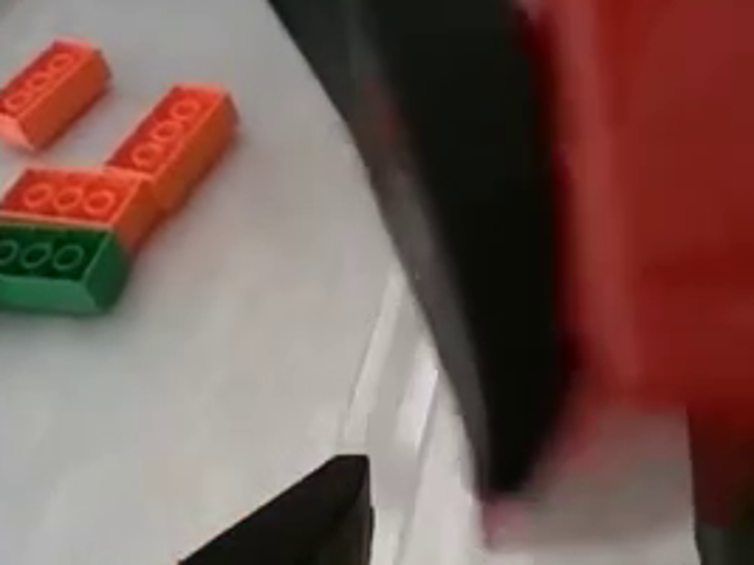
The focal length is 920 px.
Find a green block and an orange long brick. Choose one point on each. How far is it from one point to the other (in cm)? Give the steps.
Green block: pixel (49, 269), depth ≈ 38.3 cm
Orange long brick: pixel (105, 199), depth ≈ 40.2 cm
Offset across the image ≈ 3.7 cm
Depth offset = 40.2 - 38.3 = 1.9 cm
Total distance = √(offset across the image² + depth offset²) = √(3.7² + 1.9²) = 4.2 cm
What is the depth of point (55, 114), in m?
0.46
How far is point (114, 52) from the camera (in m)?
0.52
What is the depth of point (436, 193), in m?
0.07
